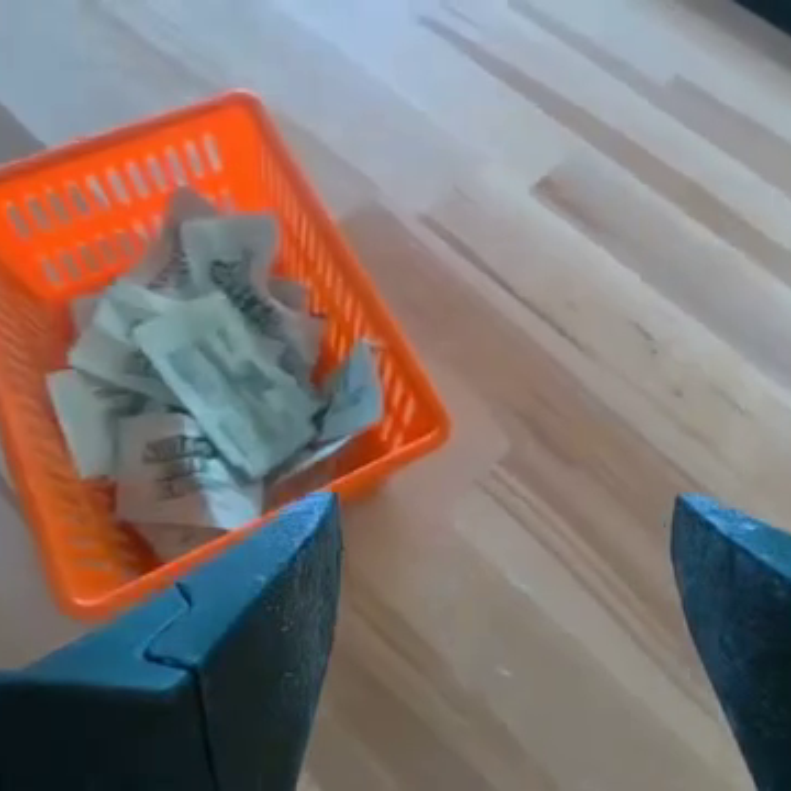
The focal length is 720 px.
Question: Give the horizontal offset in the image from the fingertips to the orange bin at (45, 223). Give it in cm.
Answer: left: 15.0 cm

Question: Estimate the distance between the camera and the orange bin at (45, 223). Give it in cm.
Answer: approximately 24.6 cm

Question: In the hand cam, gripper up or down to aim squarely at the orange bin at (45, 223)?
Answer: up

